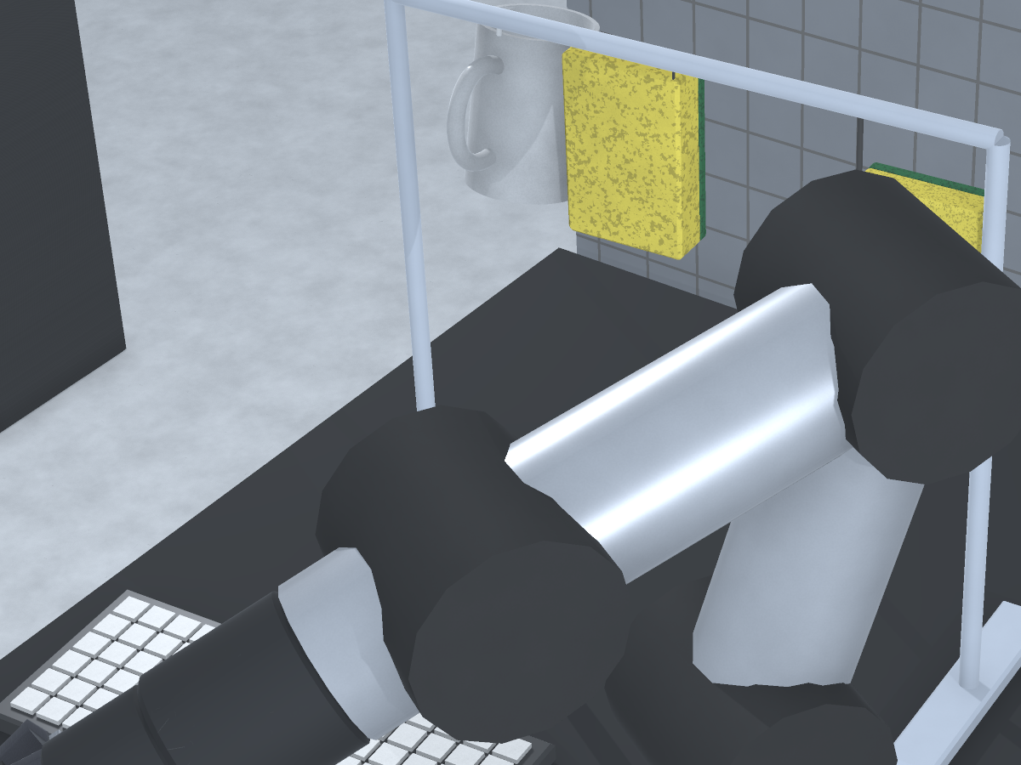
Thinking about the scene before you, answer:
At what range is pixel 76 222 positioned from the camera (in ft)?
11.213

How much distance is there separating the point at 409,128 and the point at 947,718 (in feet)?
1.481

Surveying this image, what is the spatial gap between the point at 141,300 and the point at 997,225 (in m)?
2.371

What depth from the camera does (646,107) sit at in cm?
150.4

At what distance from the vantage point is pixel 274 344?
11.700ft

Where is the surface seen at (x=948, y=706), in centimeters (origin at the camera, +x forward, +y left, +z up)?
(157.2, -24.5, -18.2)

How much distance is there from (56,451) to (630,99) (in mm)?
1995

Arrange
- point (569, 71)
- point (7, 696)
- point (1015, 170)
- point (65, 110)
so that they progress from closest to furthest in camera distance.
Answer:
point (569, 71) < point (7, 696) < point (1015, 170) < point (65, 110)

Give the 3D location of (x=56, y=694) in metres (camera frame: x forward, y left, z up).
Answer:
(1.615, 0.261, -0.180)

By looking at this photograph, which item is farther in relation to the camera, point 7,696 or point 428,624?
point 7,696

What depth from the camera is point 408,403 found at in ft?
6.139

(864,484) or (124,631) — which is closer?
(864,484)

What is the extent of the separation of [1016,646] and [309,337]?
2.050 meters

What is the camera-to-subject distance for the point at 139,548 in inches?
126.79

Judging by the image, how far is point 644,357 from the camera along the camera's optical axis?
1.903 metres

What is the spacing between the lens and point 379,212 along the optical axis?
3.832 m

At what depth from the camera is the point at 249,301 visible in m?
3.656
